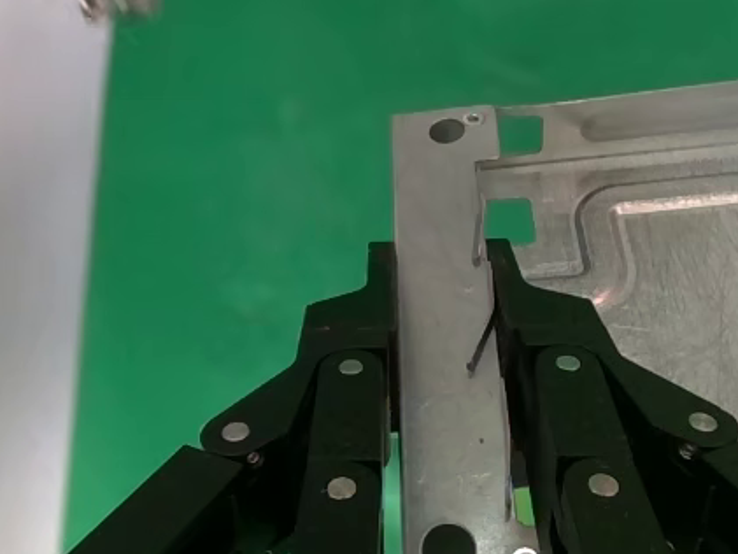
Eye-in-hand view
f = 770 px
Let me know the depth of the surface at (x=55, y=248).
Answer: 518 mm
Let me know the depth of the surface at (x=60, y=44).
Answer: 572 mm
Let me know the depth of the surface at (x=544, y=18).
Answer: 300 mm
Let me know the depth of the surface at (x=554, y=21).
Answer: 298 mm
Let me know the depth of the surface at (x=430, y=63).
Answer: 310 mm
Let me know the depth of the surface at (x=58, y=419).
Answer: 479 mm
